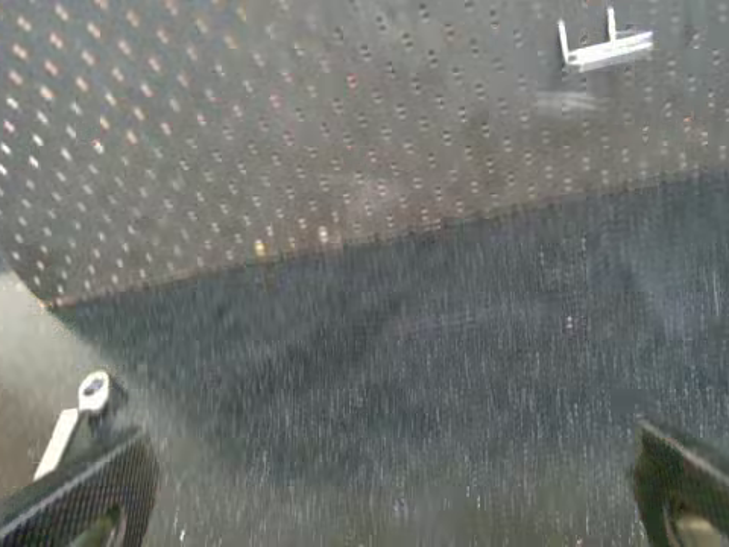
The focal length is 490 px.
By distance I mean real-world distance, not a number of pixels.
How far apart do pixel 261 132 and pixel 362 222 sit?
3.79 inches

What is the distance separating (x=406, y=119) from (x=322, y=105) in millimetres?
55

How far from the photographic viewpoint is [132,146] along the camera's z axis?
343mm

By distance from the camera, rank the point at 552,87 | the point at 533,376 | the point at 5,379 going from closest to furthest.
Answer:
the point at 533,376 → the point at 552,87 → the point at 5,379

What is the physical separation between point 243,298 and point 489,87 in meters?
0.225

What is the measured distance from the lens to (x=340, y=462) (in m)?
0.245

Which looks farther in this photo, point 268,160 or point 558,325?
point 268,160

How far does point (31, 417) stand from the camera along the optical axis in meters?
0.333

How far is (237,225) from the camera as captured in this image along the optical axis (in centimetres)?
37.9

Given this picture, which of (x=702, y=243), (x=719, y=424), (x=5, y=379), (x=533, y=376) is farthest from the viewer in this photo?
(x=5, y=379)

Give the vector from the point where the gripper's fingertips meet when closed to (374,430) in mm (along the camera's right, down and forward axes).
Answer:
(2, 45, 158)

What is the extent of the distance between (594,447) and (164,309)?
0.312 m

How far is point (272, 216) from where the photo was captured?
0.373 metres

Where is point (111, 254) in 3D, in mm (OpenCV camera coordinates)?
(-202, -15, 400)

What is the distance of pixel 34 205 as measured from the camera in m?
0.374

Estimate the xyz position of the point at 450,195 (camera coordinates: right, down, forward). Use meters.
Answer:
(0.063, -0.057, 0.357)

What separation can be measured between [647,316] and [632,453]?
8.2 centimetres

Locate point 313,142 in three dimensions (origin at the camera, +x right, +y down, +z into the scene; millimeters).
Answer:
(-34, -89, 336)

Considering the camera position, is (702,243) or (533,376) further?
(702,243)

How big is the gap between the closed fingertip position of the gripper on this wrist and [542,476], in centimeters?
14.8

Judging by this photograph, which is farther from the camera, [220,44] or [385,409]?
[220,44]

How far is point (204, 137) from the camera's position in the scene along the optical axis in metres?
0.337

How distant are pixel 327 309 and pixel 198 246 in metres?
0.129

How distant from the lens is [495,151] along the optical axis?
335mm

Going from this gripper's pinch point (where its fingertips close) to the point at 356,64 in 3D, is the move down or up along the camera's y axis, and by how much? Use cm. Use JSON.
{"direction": "up", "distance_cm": 16.5}

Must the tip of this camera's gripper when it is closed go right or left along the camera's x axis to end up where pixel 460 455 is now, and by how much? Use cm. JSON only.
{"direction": "right", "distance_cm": 4.2}

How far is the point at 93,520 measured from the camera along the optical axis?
0.084 metres
